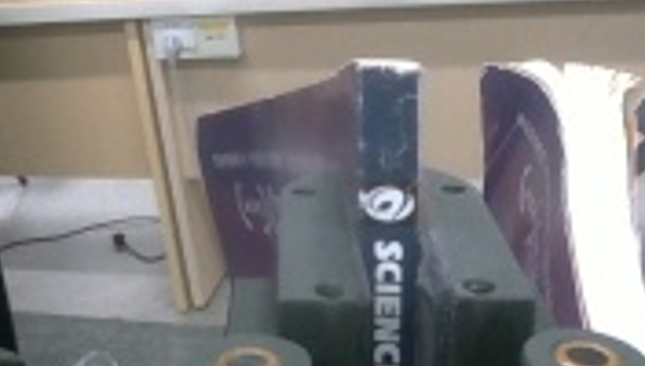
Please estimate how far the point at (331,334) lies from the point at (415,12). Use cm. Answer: approximately 138 cm
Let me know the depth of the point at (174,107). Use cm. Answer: approximately 159 cm
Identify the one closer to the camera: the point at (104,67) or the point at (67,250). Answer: the point at (104,67)
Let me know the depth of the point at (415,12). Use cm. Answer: approximately 141 cm
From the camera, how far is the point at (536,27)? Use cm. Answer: approximately 138 cm
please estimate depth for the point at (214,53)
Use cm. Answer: approximately 152 cm
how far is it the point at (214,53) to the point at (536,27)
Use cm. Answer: approximately 59 cm
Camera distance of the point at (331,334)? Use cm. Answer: approximately 8 cm
